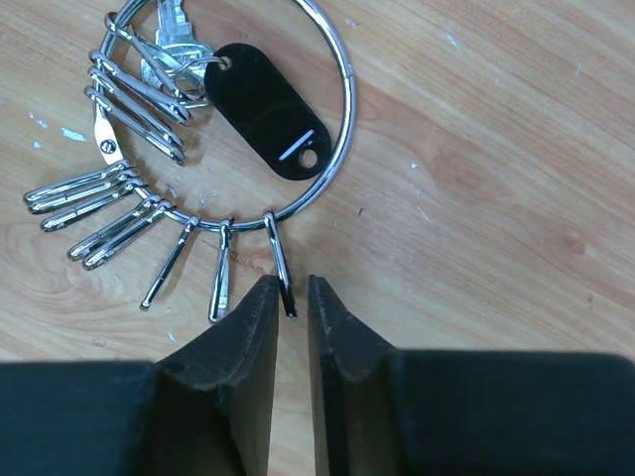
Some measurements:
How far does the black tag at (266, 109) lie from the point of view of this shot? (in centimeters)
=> about 13 centimeters
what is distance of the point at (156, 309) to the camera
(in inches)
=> about 6 inches
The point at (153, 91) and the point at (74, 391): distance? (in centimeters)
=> about 12 centimeters
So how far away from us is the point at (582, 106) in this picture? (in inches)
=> about 6 inches
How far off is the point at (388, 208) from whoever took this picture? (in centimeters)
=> about 15 centimeters
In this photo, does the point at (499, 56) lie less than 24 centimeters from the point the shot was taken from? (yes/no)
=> yes
